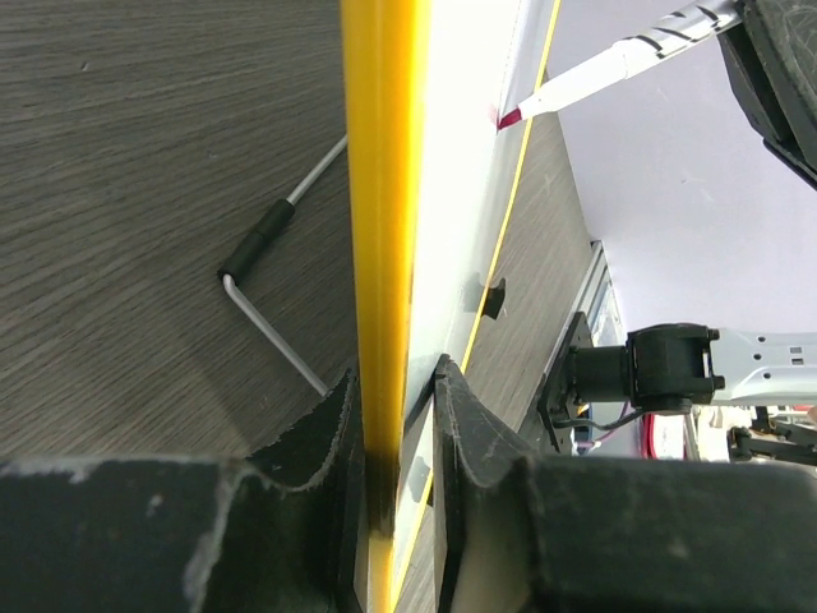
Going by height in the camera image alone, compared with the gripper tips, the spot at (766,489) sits lower.
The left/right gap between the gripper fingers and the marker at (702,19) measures 8.0 cm to the right.
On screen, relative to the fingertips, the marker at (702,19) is higher.
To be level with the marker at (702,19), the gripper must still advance 5.9 cm.
